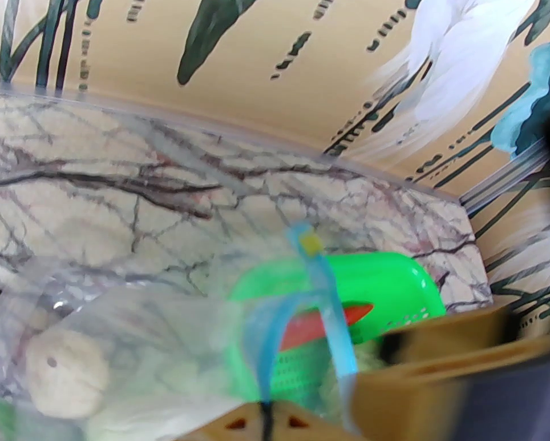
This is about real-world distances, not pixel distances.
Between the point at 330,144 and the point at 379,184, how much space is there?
10.8 cm

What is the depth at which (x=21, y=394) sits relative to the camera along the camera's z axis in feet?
0.753

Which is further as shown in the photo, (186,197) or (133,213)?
(186,197)

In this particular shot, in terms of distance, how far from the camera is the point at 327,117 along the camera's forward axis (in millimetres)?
530

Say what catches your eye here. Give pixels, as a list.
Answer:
- pale bulb (67, 373)
- light-blue zipper (262, 341)

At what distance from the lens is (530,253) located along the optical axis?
0.653 meters

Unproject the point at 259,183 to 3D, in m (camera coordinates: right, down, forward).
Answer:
(-0.020, -0.046, 0.474)

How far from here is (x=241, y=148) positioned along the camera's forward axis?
48.8 centimetres

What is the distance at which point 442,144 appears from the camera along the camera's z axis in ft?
2.019

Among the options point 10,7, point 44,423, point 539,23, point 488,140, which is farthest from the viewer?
point 488,140

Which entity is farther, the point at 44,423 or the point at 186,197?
the point at 186,197

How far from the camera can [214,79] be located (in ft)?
1.454

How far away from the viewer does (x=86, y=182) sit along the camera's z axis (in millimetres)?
352

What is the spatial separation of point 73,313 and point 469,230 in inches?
28.94

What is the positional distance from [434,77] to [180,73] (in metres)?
0.342

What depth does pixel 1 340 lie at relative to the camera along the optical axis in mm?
240

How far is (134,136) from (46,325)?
0.769 ft

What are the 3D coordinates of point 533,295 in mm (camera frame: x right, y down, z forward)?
(533, 150, 629)
